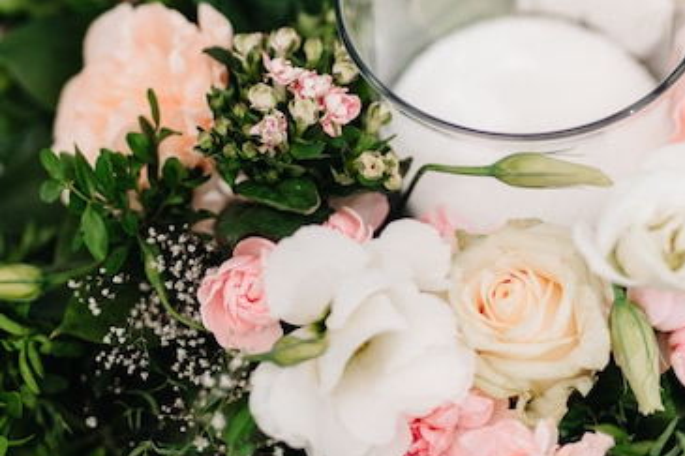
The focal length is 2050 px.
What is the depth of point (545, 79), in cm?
61.4
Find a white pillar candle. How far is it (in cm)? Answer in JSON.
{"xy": [522, 104], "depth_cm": 60.2}
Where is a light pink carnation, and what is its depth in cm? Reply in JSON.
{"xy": [139, 70], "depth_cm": 59.8}
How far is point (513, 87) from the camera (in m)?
0.610
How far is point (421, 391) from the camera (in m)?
0.505
